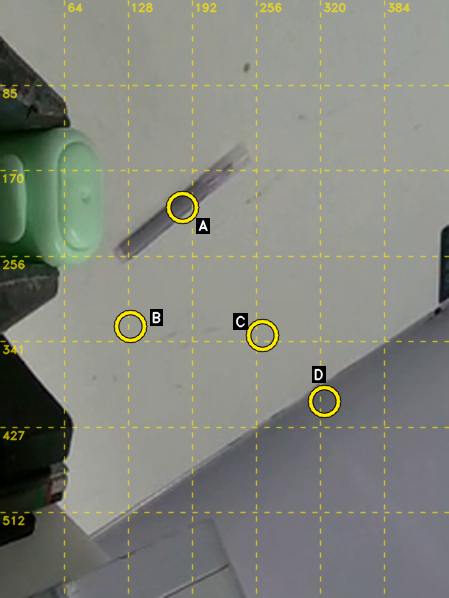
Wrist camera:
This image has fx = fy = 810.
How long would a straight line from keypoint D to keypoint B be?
13 in
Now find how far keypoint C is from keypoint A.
8 in
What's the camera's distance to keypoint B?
25 in
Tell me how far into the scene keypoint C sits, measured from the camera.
29 in
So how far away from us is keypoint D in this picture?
35 in
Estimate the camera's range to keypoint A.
23 in
